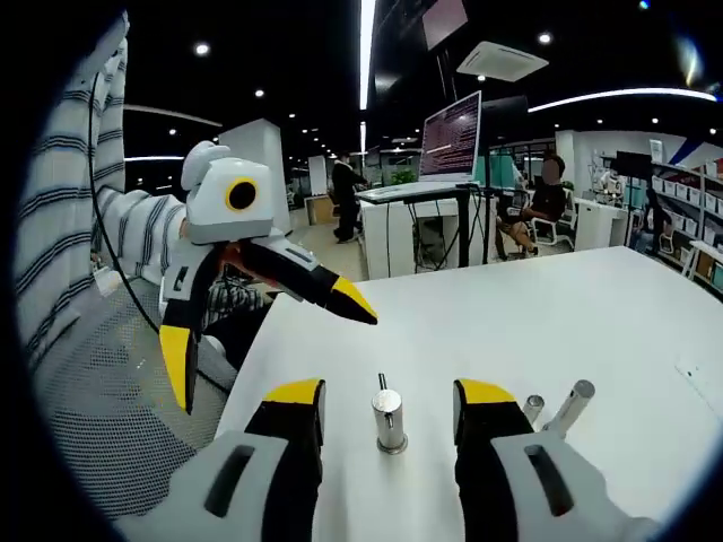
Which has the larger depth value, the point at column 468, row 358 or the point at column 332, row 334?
The point at column 332, row 334 is farther.

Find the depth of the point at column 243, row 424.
Close to 0.180 m.

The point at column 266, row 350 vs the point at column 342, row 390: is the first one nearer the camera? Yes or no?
No.

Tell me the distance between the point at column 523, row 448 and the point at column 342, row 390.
That's roughly 0.208 m.

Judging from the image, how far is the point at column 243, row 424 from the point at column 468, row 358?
Roughly 0.256 m in a straight line.

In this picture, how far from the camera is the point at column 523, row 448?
Maybe 0.049 m.

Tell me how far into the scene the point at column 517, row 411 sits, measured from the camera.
0.071 m.

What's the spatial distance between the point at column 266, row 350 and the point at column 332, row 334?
Straight line: 0.098 m.

